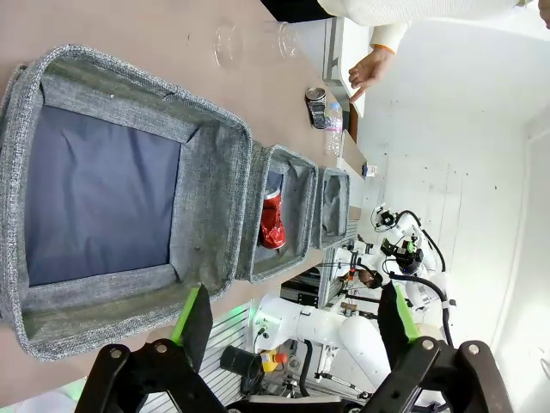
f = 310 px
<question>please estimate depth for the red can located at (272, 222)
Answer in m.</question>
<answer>Approximately 0.600 m.</answer>
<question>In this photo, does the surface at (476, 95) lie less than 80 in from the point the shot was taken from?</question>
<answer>No.</answer>
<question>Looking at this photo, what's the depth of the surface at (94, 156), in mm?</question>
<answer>Approximately 269 mm.</answer>
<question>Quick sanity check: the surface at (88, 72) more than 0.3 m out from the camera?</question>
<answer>No.</answer>
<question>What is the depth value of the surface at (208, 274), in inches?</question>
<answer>Approximately 16.0 in.</answer>
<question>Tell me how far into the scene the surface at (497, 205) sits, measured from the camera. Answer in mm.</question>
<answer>Approximately 3024 mm.</answer>
